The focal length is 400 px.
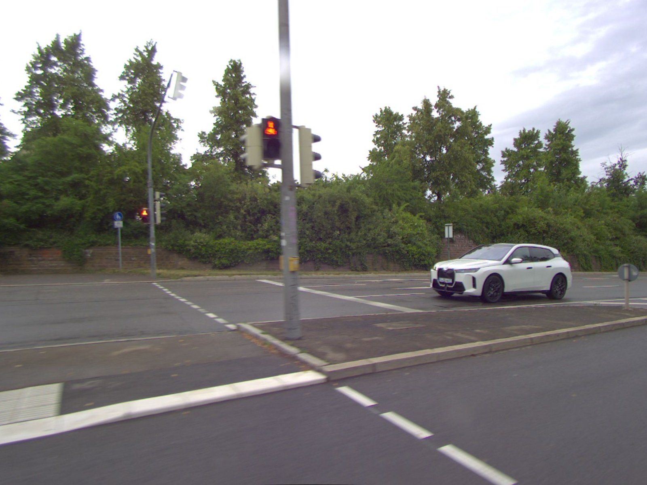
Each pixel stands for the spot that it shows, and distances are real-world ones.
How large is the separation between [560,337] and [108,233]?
803 inches

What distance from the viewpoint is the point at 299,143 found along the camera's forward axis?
5892 millimetres

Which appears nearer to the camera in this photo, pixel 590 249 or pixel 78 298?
pixel 78 298

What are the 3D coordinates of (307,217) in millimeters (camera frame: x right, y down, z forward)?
(-946, -1384, 22630)

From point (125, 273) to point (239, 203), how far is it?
774cm

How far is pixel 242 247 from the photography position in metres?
20.8

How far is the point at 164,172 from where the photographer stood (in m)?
21.5

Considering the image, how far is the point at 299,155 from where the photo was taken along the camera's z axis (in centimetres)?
592

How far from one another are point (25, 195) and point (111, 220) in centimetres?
485

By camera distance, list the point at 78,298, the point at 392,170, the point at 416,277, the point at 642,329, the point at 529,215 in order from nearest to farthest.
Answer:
the point at 642,329 → the point at 78,298 → the point at 416,277 → the point at 392,170 → the point at 529,215

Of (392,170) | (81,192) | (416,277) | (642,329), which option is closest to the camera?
(642,329)

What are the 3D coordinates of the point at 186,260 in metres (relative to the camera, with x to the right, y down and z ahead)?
(-7.11, 0.89, 20.44)

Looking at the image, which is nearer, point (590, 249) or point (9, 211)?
point (9, 211)

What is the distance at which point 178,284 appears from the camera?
1318 cm

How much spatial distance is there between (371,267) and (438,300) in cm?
1163

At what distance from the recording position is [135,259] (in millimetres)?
20145

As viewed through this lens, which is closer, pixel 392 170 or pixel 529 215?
pixel 392 170

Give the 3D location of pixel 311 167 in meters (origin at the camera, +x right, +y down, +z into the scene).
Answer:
(-0.19, -1.07, 5.96)

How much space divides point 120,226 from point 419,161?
2133 centimetres

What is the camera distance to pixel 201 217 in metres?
21.6

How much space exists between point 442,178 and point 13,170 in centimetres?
2840

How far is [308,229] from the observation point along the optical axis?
21.7 meters

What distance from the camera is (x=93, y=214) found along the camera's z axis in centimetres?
2015
